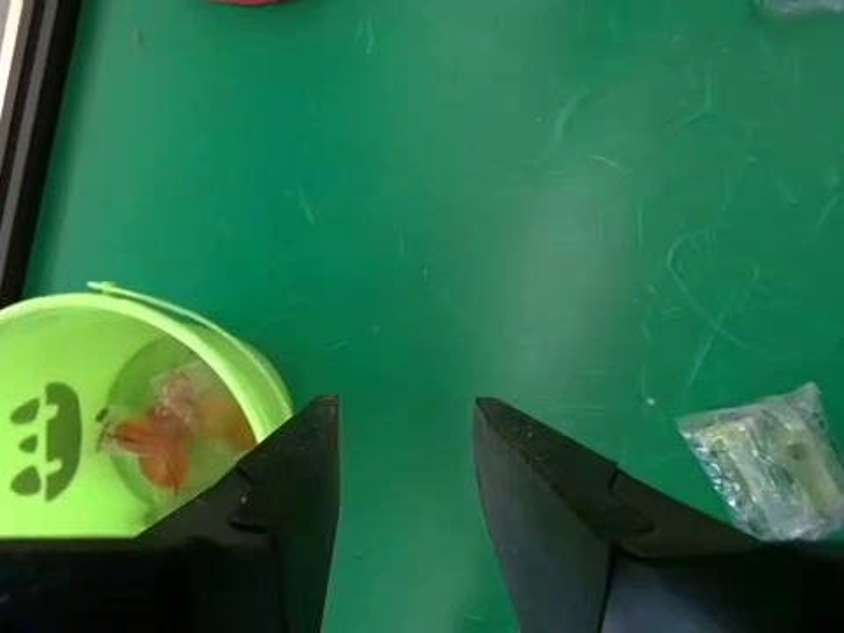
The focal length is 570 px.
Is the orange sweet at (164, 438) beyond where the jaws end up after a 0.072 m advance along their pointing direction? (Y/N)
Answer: Y
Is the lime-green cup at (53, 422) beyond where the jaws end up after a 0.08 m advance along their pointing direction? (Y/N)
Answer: Y
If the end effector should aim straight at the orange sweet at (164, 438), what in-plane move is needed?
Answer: Left by 0.110 m, down by 0.102 m
